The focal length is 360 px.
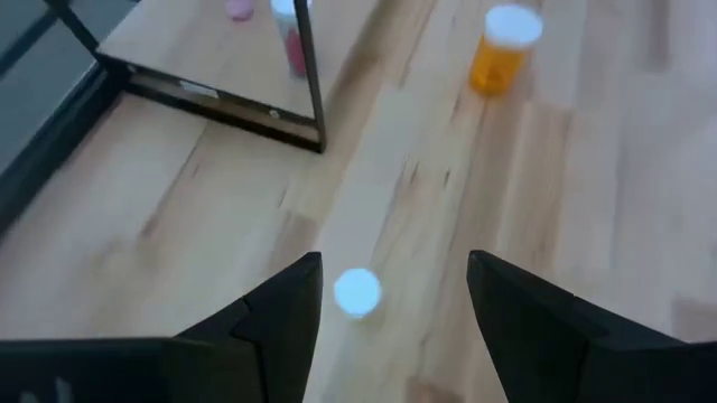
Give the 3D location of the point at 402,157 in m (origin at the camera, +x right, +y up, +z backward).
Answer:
(0.035, 0.041, -0.310)

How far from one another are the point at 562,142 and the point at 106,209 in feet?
1.265

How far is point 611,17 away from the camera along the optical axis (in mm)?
386

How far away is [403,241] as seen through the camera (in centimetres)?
27.9

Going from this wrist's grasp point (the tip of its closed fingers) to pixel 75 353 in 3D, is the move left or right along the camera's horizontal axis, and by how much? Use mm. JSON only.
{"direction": "left", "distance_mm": 39}

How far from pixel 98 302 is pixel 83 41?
0.205 m

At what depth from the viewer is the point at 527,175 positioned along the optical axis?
30.4 centimetres

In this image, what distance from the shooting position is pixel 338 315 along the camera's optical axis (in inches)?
10.08

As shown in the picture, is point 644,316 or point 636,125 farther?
point 636,125

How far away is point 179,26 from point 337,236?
8.90 inches

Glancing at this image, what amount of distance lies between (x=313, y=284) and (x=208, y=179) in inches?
9.51

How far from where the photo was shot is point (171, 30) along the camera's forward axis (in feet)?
1.000

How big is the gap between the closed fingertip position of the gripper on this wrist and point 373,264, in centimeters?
16.3

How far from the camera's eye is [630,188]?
300 mm

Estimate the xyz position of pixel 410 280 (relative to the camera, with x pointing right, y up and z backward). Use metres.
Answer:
(0.036, -0.055, -0.267)

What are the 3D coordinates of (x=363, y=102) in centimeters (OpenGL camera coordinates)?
(0.1, 9.5, -33.3)

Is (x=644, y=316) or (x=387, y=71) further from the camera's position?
(x=387, y=71)

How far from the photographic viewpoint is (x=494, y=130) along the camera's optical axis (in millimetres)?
322

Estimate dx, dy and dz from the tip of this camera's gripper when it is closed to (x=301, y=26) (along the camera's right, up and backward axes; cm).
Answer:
(-4.2, 11.5, -8.4)

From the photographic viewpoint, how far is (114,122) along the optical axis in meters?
0.319

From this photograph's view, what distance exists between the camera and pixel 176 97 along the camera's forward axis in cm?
33.1

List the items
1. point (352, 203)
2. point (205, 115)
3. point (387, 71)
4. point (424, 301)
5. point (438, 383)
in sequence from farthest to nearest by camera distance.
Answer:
point (387, 71), point (205, 115), point (352, 203), point (424, 301), point (438, 383)

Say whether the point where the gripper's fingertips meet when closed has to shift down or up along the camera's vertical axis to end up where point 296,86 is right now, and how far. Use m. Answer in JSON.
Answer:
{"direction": "up", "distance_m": 0.111}

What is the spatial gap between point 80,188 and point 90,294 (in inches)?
3.61

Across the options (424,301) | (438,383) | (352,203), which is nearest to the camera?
(438,383)

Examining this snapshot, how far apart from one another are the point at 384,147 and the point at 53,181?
0.903 feet

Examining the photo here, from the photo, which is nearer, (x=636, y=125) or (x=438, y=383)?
(x=438, y=383)
